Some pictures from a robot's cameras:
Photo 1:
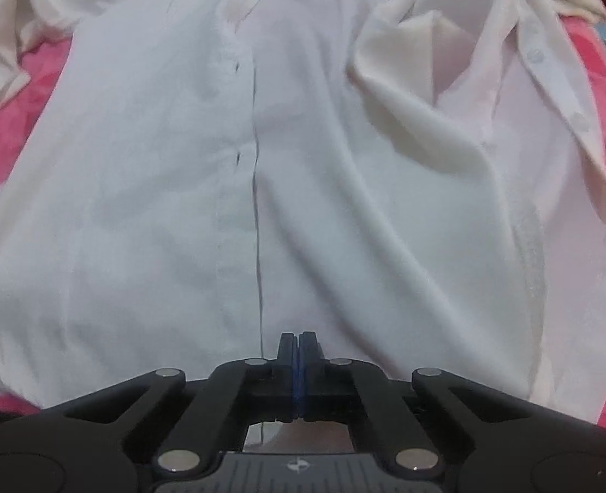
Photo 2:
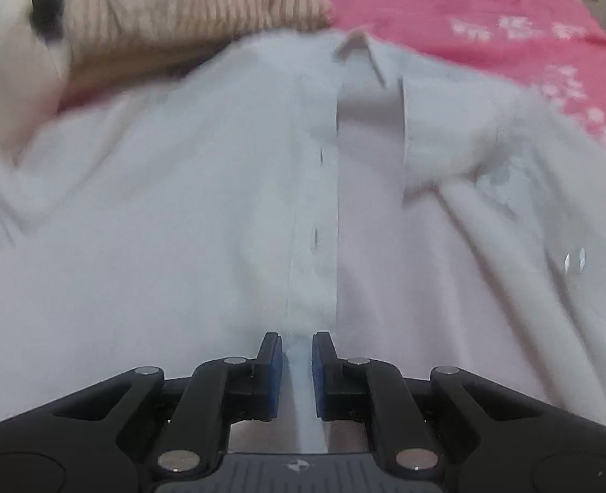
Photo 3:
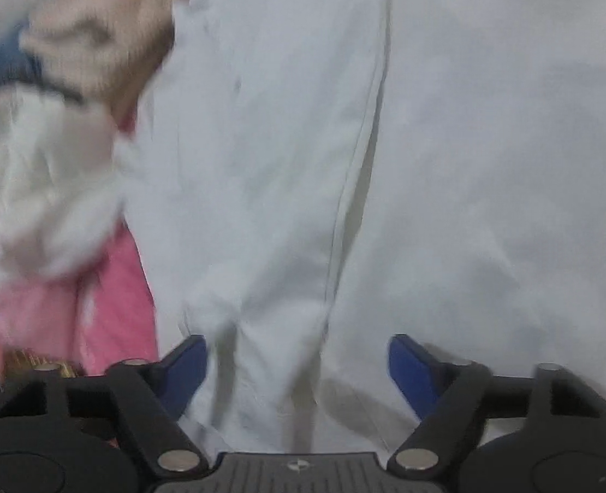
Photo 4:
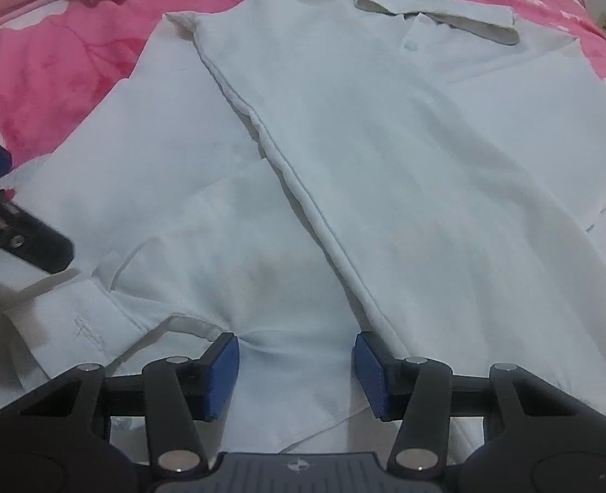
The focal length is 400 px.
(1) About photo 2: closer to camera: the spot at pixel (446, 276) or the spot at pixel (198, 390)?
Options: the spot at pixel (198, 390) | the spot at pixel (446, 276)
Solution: the spot at pixel (198, 390)
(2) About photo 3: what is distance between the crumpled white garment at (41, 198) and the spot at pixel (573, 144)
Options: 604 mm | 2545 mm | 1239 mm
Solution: 604 mm
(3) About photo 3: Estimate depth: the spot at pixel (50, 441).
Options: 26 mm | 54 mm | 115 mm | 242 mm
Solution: 54 mm
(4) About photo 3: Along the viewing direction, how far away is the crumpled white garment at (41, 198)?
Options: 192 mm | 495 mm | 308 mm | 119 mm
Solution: 495 mm
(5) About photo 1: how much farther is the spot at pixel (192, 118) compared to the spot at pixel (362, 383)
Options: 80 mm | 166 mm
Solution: 166 mm
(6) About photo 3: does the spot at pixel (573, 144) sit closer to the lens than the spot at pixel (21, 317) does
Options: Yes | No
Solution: Yes
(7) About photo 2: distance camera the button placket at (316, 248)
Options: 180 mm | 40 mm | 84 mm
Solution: 180 mm
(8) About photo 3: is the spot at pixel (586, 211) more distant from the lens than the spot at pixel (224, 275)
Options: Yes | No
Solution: No
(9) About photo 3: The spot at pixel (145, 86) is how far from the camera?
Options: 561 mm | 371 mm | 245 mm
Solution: 561 mm
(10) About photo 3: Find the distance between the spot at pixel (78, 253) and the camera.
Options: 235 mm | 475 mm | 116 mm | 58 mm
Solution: 475 mm
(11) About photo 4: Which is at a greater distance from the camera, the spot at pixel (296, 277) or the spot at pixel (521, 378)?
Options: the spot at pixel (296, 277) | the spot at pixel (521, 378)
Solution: the spot at pixel (296, 277)
